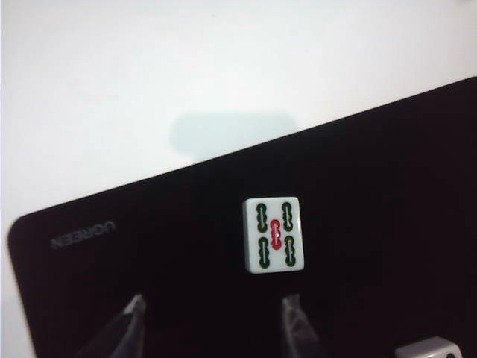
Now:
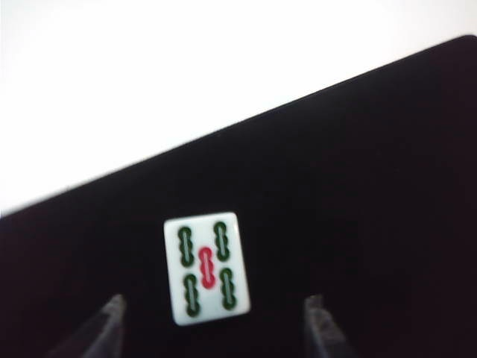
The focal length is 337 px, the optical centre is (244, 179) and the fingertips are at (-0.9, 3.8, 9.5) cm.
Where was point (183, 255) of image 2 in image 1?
[259, 223]
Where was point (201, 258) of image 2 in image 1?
[272, 227]
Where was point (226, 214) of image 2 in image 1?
[292, 198]
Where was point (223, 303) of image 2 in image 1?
[285, 261]
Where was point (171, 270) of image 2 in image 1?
[250, 233]
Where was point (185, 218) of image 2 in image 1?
[262, 198]
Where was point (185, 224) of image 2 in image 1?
[262, 201]
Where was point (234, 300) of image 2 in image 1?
[293, 260]
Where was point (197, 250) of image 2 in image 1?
[270, 221]
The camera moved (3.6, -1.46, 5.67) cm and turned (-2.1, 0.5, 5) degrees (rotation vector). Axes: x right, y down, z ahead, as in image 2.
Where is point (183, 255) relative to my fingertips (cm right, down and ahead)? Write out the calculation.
Same point in image 1: (259, 223)
Lens distortion: small
Without the rotation = (259, 223) rotated by (2.1, -0.5, -5) degrees = (259, 209)
Shift in x = 259 - 183 = 76 px
Pixels from centre = 259 - 244 = 15 px
Depth = (focal length * move right - pixels from centre * move ahead) / shift = (337 * 3.6 - 15 * 5.67) / 76 = (1213.2 - 85.05) / 76 = 1128.15 / 76 = 14.8 cm
Right of the camera = (x - centre x) * depth / focal length = (183 - 244) * 14.8 / 337 = -2.7 cm
Down from the camera = (y - centre y) * depth / focal length = (255 - 179) * 14.8 / 337 = 3.3 cm
From the fingertips = (right, down, depth) - fingertips = (-2.7, 3.3, 14.8) - (-0.9, 3.8, 9.5) = (-1.8, -0.5, 5.3) cm
Would closing now pinch that exact spot? no
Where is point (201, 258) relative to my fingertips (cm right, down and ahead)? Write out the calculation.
Same point in image 1: (272, 227)
Lens distortion: small
Without the rotation = (272, 227) rotated by (2.1, -0.5, -5) degrees = (272, 212)
Shift in x = 272 - 201 = 71 px
Pixels from centre = 272 - 244 = 28 px
Depth = (focal length * move right - pixels from centre * move ahead) / shift = (337 * 3.6 - 28 * 5.67) / 71 = (1213.2 - 158.76) / 71 = 1054.44 / 71 = 14.9 cm
Right of the camera = (x - centre x) * depth / focal length = (201 - 244) * 14.9 / 337 = -1.9 cm
Down from the camera = (y - centre y) * depth / focal length = (258 - 179) * 14.9 / 337 = 3.5 cm
From the fingertips = (right, down, depth) - fingertips = (-1.9, 3.5, 14.9) - (-0.9, 3.8, 9.5) = (-1.0, -0.3, 5.4) cm
Would closing now pinch that exact spot? no
